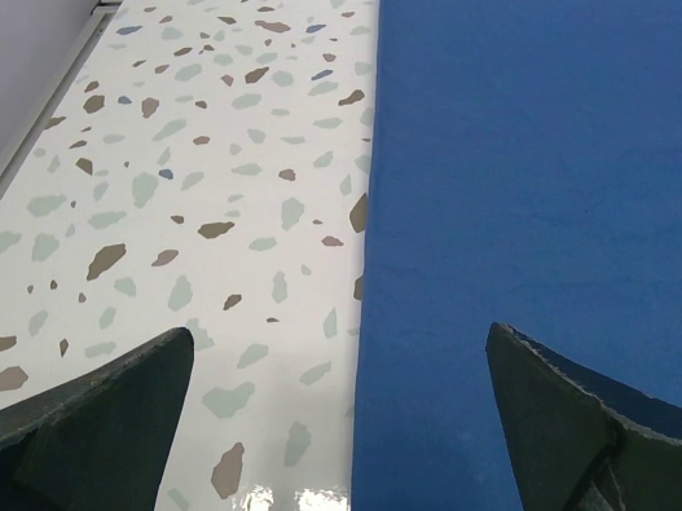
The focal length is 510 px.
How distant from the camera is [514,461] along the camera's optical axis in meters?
0.125

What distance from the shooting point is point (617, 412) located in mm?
81

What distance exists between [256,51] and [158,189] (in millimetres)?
138

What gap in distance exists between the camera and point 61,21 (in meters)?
0.435

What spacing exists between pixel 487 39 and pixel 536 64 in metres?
0.040

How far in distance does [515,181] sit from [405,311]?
0.322 feet

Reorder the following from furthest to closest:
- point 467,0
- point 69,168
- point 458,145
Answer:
point 467,0
point 69,168
point 458,145

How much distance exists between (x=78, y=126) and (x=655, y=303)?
35.1 centimetres

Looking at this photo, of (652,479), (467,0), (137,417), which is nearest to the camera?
(652,479)

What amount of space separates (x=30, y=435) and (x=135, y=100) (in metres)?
0.312

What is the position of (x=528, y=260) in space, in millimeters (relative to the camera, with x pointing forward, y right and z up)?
(237, 90, -2)

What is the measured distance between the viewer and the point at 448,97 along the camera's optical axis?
0.309m

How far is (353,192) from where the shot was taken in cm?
27.9

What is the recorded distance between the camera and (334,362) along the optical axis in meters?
0.223

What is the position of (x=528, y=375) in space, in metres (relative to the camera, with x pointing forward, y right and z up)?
(0.113, 0.043, -0.028)

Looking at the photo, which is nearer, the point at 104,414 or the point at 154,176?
the point at 104,414

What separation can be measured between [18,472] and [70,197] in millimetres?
258

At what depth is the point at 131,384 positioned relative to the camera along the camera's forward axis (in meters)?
0.111

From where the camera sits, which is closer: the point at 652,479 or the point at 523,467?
the point at 652,479

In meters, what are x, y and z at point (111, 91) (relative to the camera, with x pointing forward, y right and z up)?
(0.356, -0.158, 0.114)

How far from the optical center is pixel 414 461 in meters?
0.192

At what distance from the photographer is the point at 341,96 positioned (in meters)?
0.328

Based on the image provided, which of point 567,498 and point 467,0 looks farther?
point 467,0
